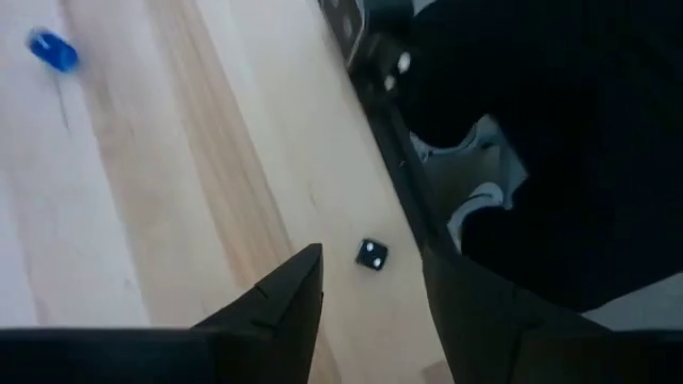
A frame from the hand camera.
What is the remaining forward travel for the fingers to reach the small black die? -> That'd be 0.060 m.
